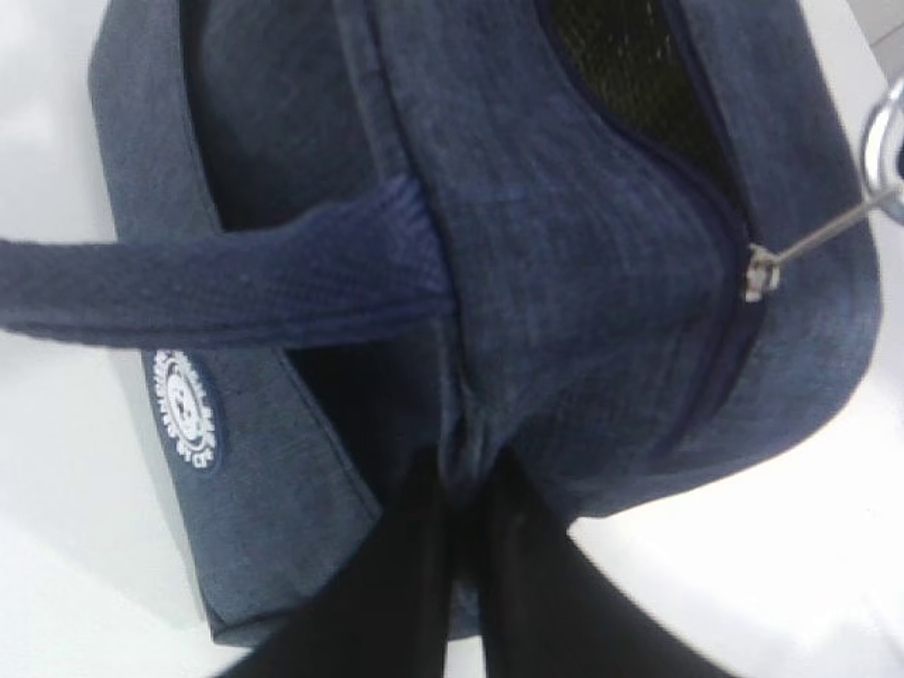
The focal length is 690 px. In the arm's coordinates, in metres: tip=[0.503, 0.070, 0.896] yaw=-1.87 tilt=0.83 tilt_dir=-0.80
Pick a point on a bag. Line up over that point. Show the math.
Bag: at (425, 271)
Going straight down, the gripper lands at: (236, 534)
Error right in the picture ≈ -0.025 m (measured in the arm's xy plane; from this camera angle, the point appears right of the landing spot)
Error up in the picture ≈ 0.025 m
Picture right, in the arm's axes = (cos(yaw), sin(yaw)) = (cos(-1.87), sin(-1.87)) = (-0.295, -0.956)
Picture up, in the arm's axes = (-sin(yaw), cos(yaw)) = (0.956, -0.295)
Move = error right · picture right + error up · picture up = -0.025 · (-0.295, -0.956) + 0.025 · (0.956, -0.295) = (0.031, 0.017) m
Goal = tip + move = (0.503, 0.070) + (0.031, 0.017) = (0.534, 0.087) m
Distance to move = √(0.031² + 0.017²) = 0.035 m
Lined up already (within 0.02 m)? 0.035 ≥ 0.02, so no
